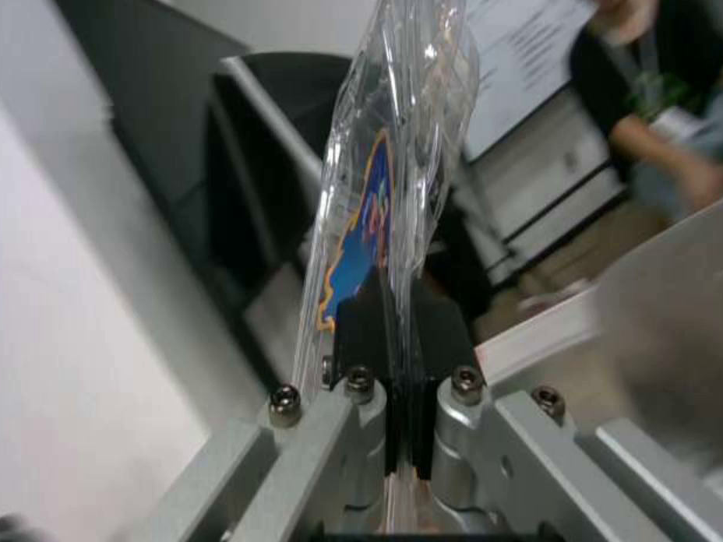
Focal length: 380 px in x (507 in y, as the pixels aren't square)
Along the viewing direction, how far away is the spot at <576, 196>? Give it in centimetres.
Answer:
It's 253.3 cm away.
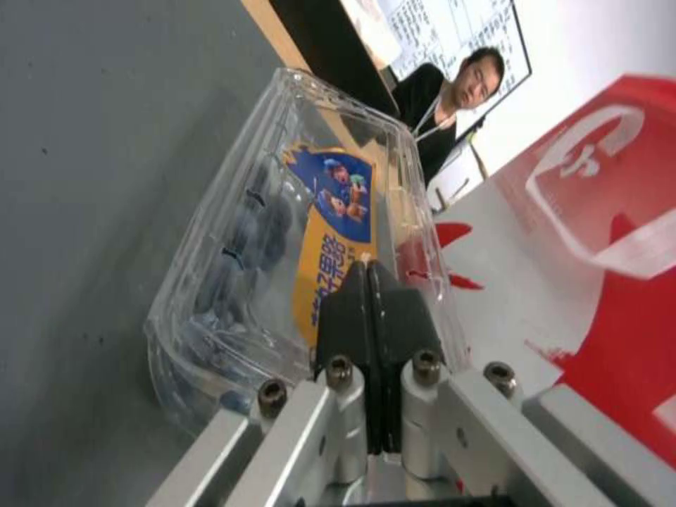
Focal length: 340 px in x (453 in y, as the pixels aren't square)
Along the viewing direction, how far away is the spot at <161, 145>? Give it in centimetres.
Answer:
It's 16.3 cm away.
